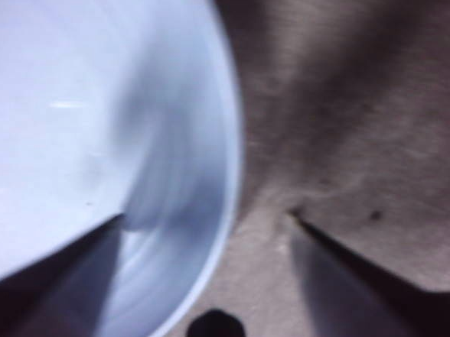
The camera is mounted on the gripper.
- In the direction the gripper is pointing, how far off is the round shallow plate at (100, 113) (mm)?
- 6mm.
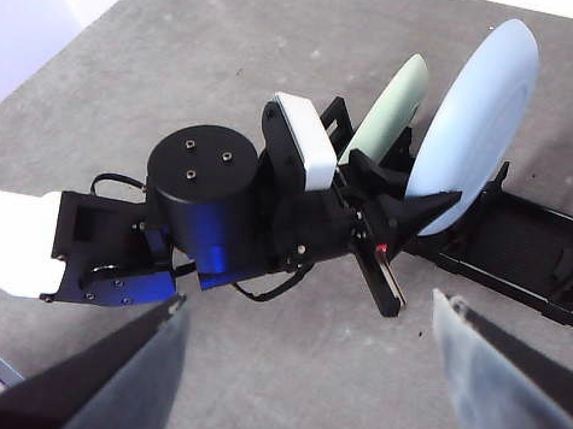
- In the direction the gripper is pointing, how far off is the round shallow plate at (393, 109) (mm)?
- 380mm.
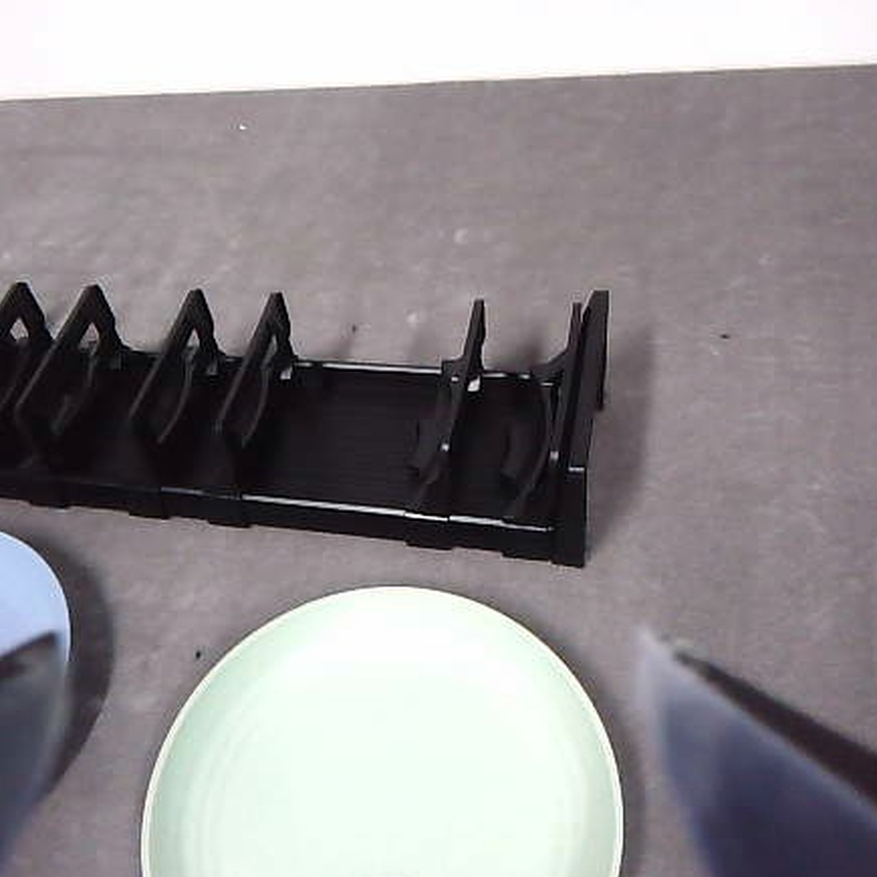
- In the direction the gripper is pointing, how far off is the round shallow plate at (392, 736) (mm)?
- 233mm.
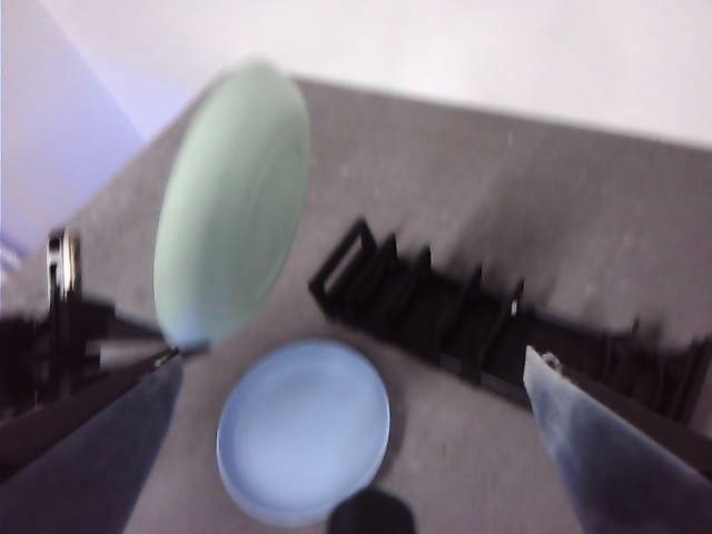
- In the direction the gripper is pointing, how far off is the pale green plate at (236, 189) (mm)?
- 201mm.
